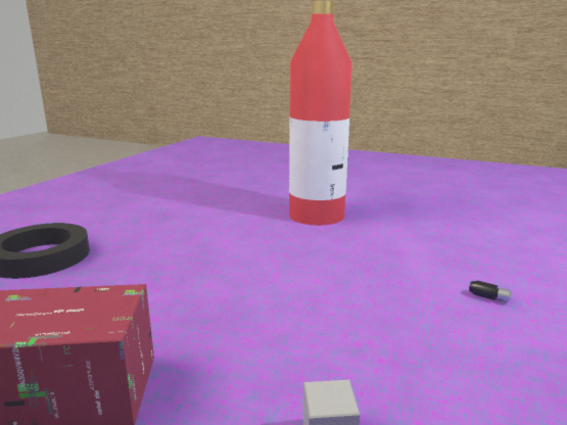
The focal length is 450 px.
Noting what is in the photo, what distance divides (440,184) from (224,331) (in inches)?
24.15

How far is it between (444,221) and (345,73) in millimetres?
274

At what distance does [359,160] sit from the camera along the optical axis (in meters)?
1.07

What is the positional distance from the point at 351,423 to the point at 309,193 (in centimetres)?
40.9

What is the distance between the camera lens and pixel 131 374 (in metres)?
0.31

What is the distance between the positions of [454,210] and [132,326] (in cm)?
57.7

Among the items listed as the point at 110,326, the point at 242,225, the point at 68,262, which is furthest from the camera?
the point at 242,225

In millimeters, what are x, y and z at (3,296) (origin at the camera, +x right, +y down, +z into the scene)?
(-208, 63, 346)

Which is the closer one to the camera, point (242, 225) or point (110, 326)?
point (110, 326)

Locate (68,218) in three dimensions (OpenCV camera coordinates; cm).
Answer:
(-32.8, 0.8, 70.7)

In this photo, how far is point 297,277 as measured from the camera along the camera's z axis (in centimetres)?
52.4

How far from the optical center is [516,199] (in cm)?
79.6

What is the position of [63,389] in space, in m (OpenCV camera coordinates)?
(-0.143, 0.116, 0.304)

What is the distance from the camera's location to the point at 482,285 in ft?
1.55

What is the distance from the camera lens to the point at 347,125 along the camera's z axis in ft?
2.14

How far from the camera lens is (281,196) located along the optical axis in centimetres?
81.1

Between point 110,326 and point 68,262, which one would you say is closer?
point 110,326

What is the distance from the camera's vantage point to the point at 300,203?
67.6 cm

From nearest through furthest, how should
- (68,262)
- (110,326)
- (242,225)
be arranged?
(110,326)
(68,262)
(242,225)

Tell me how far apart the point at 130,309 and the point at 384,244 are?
0.38 metres

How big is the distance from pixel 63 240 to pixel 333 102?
40.4cm

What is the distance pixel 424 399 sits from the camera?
34.0cm
